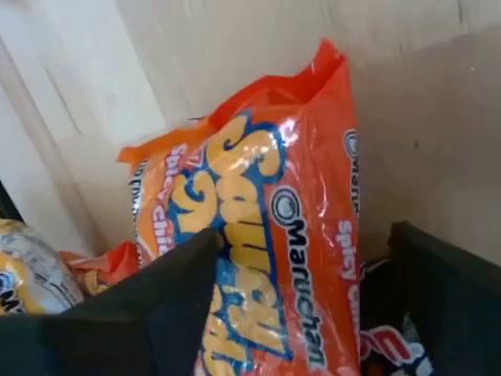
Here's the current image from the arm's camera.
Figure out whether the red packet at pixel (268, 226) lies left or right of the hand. Easy: left.
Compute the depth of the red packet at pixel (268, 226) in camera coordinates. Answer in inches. That's 3.6 inches.
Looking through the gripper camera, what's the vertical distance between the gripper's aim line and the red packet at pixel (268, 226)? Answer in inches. Looks like 0.5 inches up.
